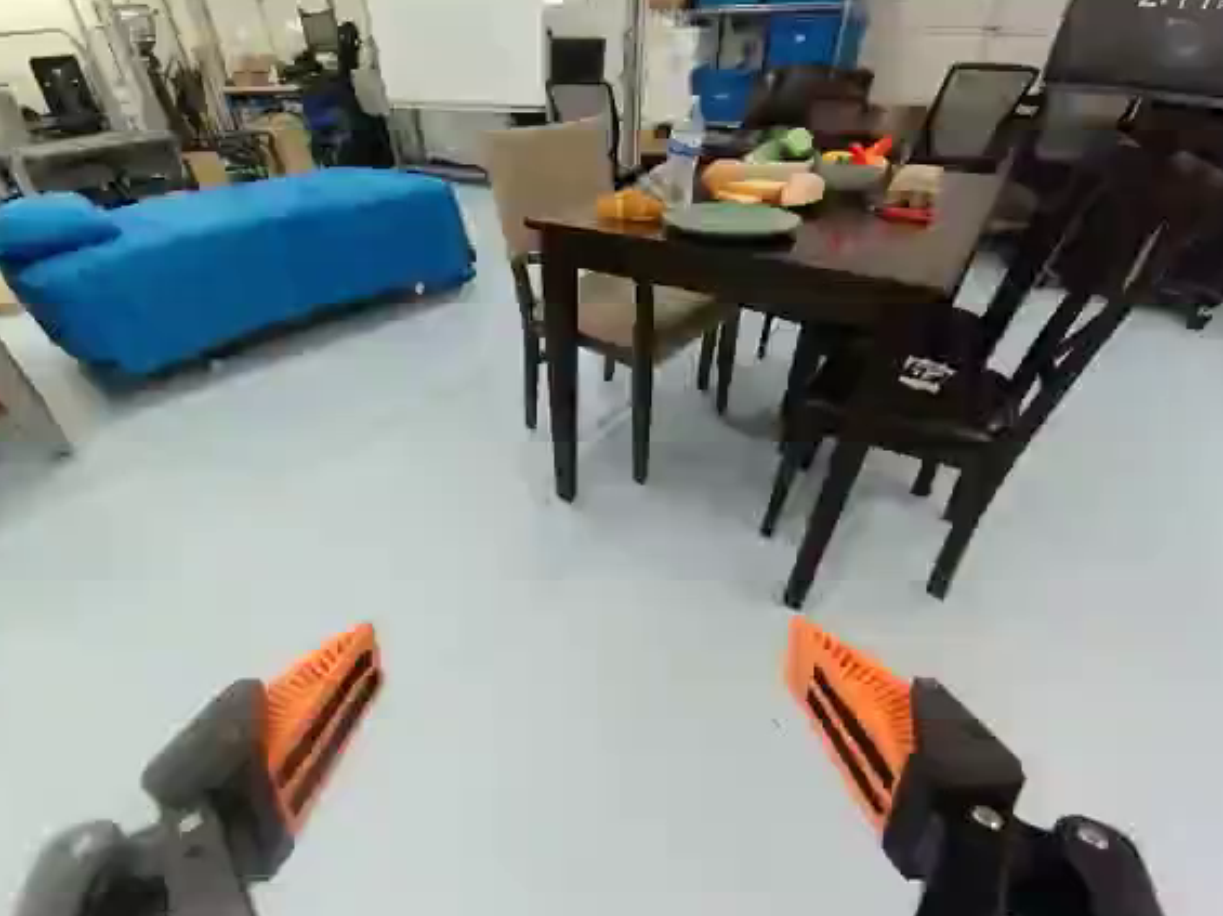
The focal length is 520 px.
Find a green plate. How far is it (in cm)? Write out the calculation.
Position in the image: (719, 219)
Opposite edges: (665, 220), (799, 220)
Size in the image = 799 - 665 = 134 px
True size ~ 24.6 cm
Depth = focal length * true size / size in the image = 520 * 24.6 / 134 = 95.5 cm
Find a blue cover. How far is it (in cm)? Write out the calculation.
Position in the image: (208, 267)
Opposite edges: (38, 318), (454, 199)
Size in the image = sqrt((454 - 38)**2 + (318 - 199)**2) = 433 px
True size ~ 171.0 cm
Depth = focal length * true size / size in the image = 520 * 171.0 / 433 = 205.4 cm
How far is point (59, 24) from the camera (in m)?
4.113
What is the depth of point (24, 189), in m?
3.923
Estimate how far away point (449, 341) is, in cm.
238.7
